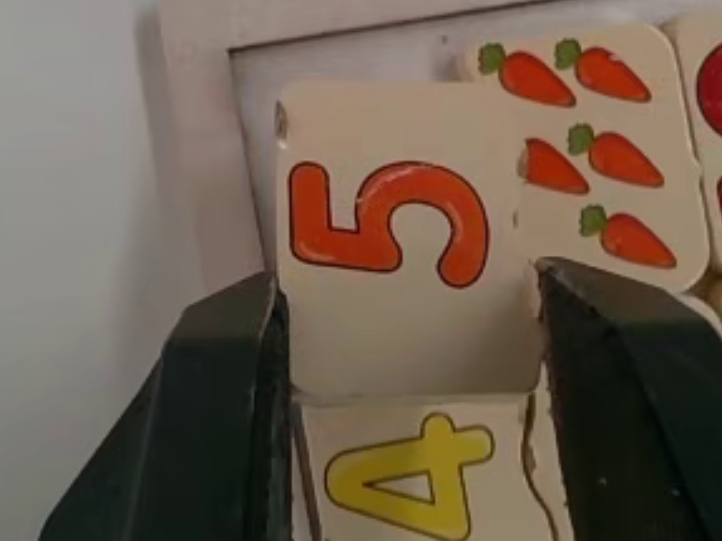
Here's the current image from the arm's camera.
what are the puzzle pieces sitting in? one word tray
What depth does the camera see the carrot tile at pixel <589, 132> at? 125 millimeters.
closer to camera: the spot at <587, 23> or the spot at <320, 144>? The spot at <320, 144>.
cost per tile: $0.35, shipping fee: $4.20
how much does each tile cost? $0.35 per tile
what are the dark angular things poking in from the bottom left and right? the gripper's fingers
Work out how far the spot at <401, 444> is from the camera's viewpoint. 123 millimeters.
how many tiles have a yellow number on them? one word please one
